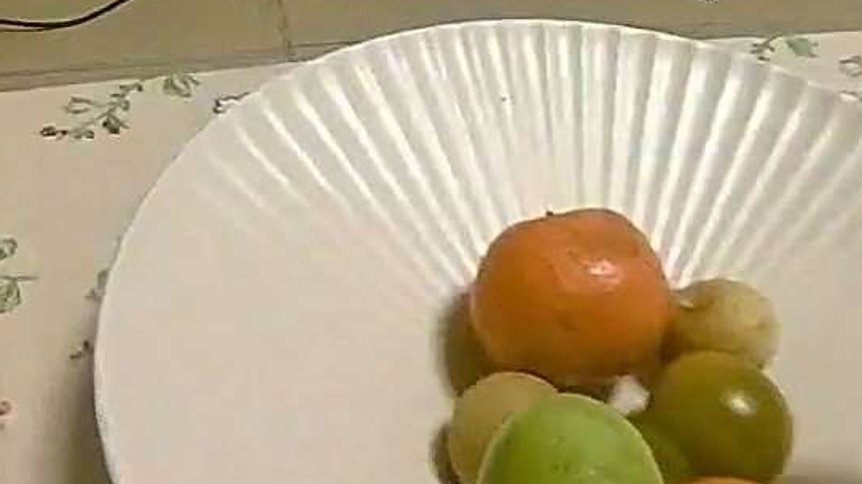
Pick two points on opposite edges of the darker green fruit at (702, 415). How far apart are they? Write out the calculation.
Actual size ≈ 3.1 cm
Edge pixels: (645, 411), (793, 422)
Size in the image = √((793 − 645)² + (422 − 411)²) = 148 px
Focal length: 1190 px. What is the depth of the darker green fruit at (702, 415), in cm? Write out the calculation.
Distance from the camera = focal length × actual size ÷ size in the image = 1190 × 3.1 ÷ 148 = 24.9 cm
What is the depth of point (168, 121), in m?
0.31
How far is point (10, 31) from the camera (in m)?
0.89
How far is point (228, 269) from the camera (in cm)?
23.6
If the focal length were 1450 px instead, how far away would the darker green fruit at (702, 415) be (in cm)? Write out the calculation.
Distance from the camera = focal length × actual size ÷ size in the image = 1450 × 3.1 ÷ 148 = 30.4 cm
